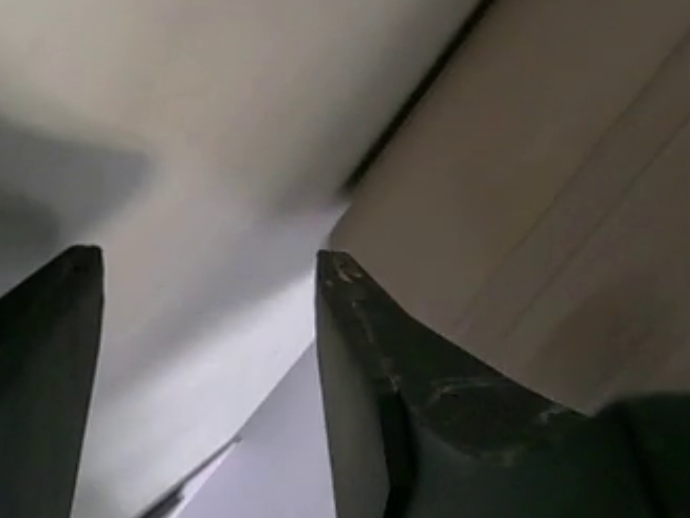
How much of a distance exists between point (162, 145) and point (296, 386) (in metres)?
0.767

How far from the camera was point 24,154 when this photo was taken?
0.103 m

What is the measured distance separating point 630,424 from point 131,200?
115mm

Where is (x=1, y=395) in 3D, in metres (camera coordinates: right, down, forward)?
(-0.037, 0.015, 0.088)

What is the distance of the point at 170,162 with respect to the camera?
0.145 meters

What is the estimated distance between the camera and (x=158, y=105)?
0.405 feet

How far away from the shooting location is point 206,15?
11.6 cm

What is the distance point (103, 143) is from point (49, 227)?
0.058 ft

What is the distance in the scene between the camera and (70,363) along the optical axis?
4.81 inches

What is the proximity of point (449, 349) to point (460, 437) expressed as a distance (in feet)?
0.110

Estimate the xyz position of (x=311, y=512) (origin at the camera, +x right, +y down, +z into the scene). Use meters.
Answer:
(-0.038, 0.263, 0.893)

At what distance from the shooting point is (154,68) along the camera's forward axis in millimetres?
114

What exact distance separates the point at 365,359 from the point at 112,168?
5.7cm

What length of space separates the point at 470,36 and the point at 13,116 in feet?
0.650

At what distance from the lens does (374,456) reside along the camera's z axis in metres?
0.088

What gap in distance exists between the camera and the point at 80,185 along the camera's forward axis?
123 mm

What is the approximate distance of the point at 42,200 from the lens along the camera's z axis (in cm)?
11.7

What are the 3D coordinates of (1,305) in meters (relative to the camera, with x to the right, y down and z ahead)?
(-0.046, 0.006, 0.106)
